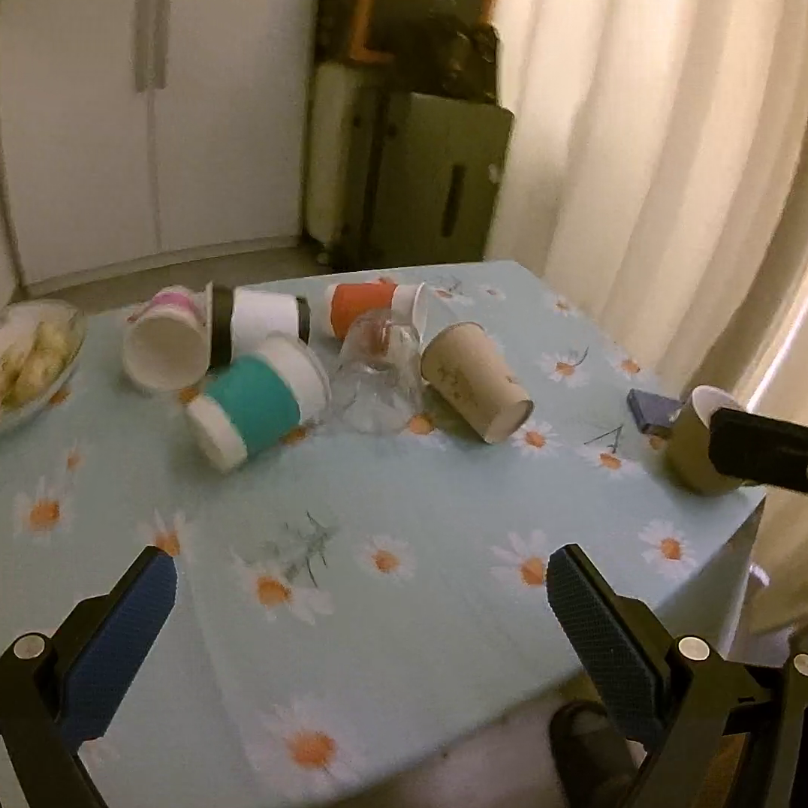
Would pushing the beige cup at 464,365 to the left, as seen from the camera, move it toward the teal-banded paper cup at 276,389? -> yes
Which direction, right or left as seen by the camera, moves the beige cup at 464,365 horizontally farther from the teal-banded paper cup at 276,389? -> right
